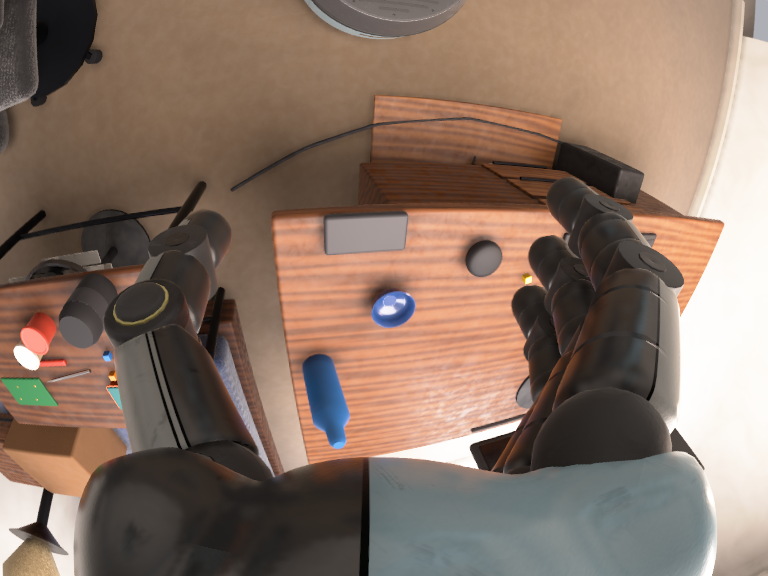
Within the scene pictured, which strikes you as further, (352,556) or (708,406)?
(708,406)

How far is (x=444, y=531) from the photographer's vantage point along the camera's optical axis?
0.082 feet

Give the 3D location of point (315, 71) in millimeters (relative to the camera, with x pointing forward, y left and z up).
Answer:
(1146, 256, 808)

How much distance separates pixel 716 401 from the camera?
1968 mm

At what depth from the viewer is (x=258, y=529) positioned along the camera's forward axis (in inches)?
1.03

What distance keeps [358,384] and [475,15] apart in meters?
1.477

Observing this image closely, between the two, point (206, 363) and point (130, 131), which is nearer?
point (206, 363)

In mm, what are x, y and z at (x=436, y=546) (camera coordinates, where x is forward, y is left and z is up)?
(24, -4, -21)

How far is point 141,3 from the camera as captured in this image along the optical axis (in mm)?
784

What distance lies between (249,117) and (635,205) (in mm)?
1689

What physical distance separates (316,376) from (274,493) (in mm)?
869

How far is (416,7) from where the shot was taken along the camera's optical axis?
0.845 meters

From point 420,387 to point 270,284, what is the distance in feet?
2.907

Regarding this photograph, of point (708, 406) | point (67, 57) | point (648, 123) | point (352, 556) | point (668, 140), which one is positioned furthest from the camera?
point (708, 406)

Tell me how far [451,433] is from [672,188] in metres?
2.346

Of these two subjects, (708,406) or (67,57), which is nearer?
(67,57)

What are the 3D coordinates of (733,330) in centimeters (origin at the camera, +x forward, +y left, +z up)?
(184.9, -278.3, -33.8)

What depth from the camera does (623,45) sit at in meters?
1.282

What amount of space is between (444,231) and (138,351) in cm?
78.1

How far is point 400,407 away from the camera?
1177 millimetres

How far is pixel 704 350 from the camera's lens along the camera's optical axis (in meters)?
2.135

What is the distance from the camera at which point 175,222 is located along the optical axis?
0.940 metres

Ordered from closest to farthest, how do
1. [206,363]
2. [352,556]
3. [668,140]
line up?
[352,556], [206,363], [668,140]
